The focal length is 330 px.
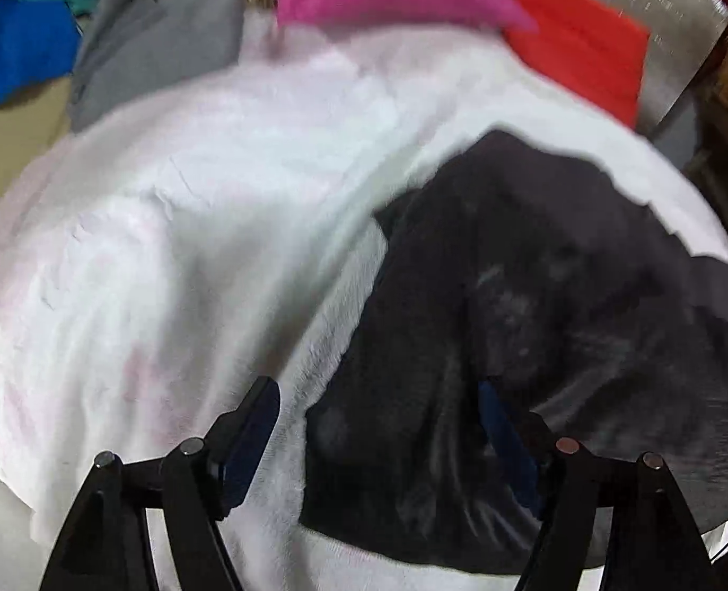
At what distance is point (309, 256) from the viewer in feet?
0.644

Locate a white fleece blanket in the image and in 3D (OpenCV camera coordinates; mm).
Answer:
[164,249], at (-137, -31, 191)

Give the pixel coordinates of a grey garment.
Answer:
(159, 27)

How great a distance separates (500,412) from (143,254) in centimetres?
23.0

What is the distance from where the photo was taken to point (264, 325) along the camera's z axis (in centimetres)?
17.4

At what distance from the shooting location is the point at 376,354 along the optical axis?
0.125 meters

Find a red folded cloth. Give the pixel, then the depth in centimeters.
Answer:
(578, 52), 46.0 centimeters

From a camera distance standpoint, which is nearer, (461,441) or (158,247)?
(461,441)

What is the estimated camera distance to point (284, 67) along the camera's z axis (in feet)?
1.204

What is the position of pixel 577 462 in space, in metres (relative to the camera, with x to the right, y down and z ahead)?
(0.052, 0.041, 0.059)

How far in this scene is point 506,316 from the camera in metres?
0.135

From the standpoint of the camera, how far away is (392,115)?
293mm

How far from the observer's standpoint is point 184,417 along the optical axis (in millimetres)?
146

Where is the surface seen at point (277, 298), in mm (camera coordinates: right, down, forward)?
(-49, 2, 182)

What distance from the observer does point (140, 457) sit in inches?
5.23

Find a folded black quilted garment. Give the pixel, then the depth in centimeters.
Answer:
(509,334), 13.1 centimeters

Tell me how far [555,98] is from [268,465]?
2.110ft

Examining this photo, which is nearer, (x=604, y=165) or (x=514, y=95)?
(x=604, y=165)

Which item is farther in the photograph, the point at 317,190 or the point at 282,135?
the point at 282,135

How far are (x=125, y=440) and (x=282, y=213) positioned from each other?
182mm

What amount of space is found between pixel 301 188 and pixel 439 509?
0.219 metres
